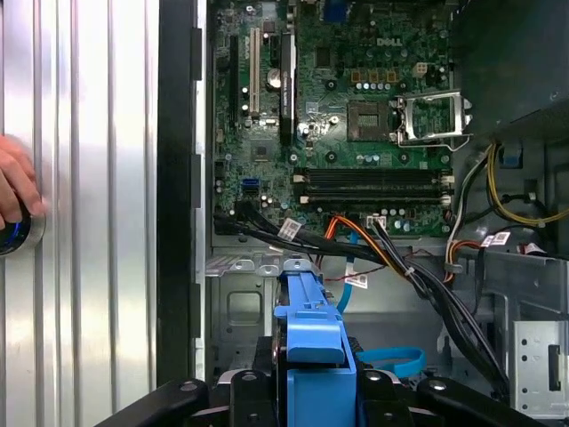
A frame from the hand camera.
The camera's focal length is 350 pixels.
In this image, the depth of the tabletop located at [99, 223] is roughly 15 inches.
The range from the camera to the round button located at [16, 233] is 14 inches.
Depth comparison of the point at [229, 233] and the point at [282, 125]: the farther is the point at [229, 233].
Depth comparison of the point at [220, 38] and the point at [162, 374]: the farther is the point at [220, 38].
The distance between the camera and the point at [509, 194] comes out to 15 inches.
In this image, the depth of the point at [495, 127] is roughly 12 inches.
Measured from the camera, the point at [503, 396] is 10 inches away.
